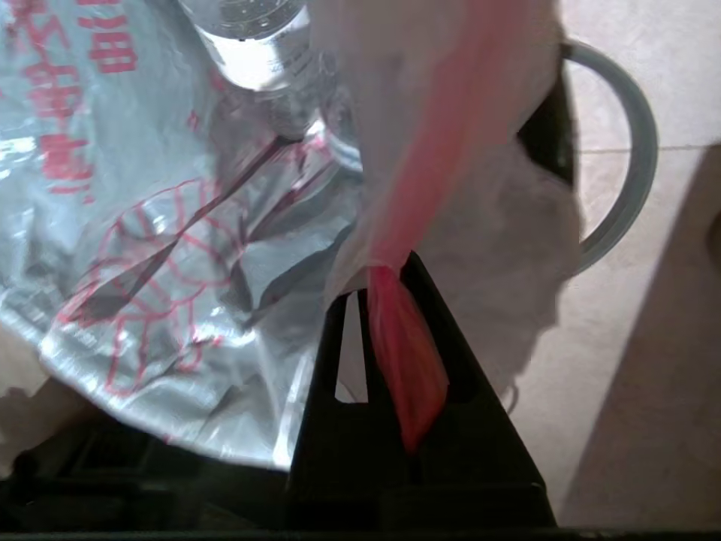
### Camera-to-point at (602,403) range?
64.3 centimetres

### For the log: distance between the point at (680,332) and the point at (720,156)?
22.2 centimetres

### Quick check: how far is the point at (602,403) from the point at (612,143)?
36.9 centimetres

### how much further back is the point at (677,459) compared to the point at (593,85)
31.0 centimetres

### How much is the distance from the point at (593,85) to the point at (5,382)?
78.8 centimetres

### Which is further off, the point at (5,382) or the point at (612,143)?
The point at (5,382)

